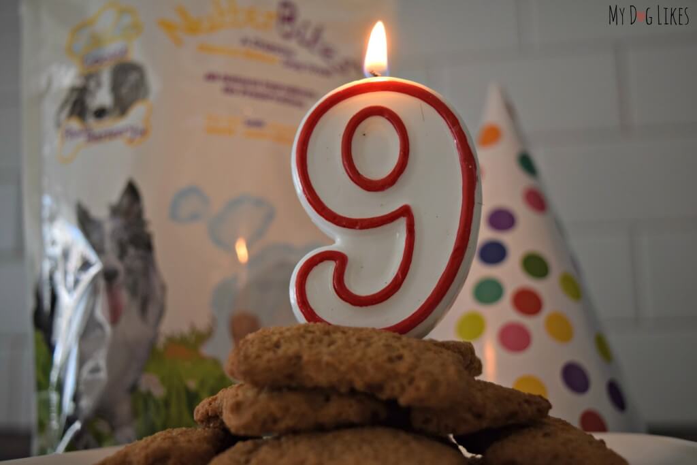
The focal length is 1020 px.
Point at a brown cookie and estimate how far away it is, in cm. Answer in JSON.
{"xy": [353, 363], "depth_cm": 24.5}
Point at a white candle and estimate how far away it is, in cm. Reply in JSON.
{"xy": [384, 204], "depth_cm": 30.1}
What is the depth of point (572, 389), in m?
0.34
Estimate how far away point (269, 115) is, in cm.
41.2
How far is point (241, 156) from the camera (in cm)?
40.5
